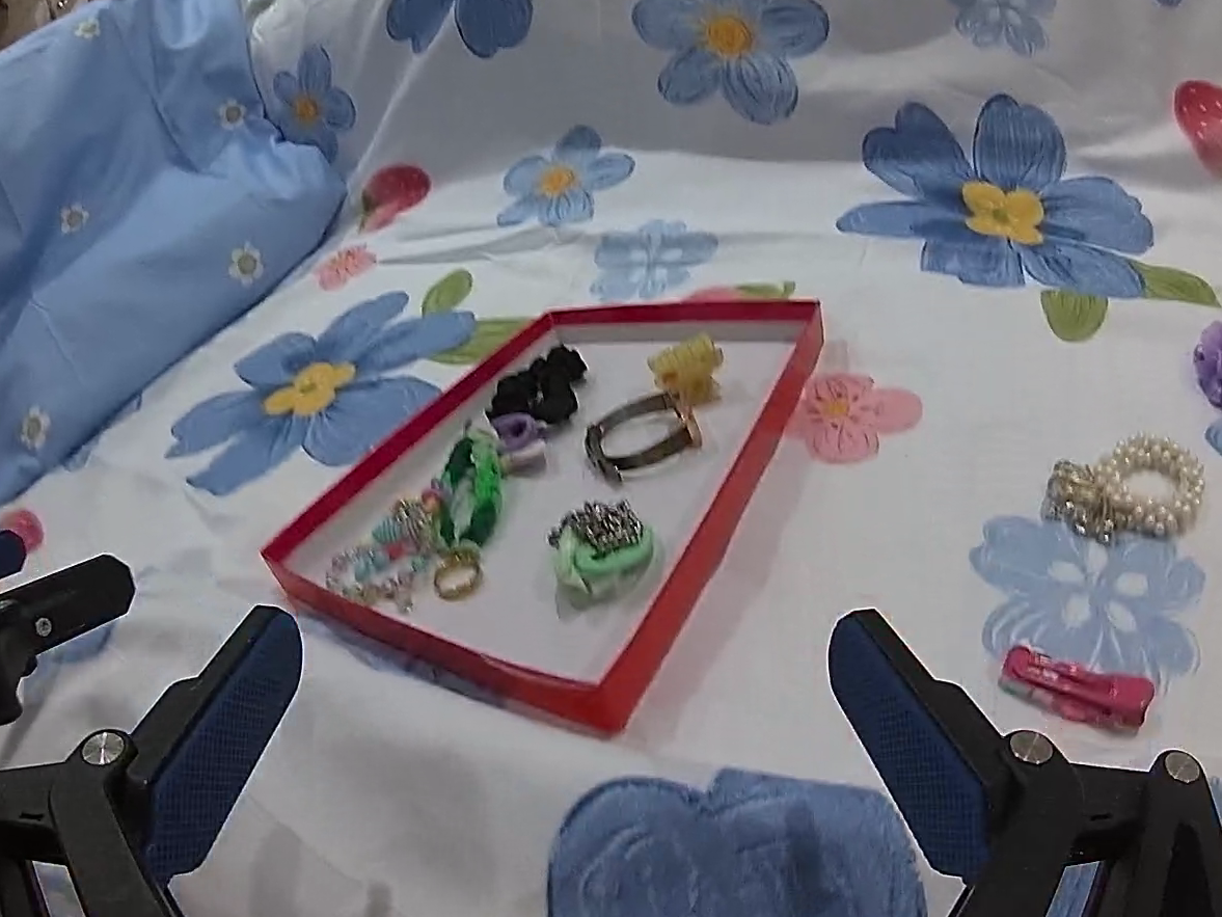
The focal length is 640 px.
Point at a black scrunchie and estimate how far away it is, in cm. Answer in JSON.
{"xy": [541, 384], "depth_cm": 40.3}
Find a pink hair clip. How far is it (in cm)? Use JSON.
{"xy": [1078, 689], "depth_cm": 14.1}
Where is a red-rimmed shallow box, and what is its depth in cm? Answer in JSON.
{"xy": [712, 534], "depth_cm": 24.0}
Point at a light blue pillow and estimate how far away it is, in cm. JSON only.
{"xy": [69, 264], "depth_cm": 61.1}
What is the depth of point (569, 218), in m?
0.589
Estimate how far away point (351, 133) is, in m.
0.741
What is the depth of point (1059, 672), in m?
0.150
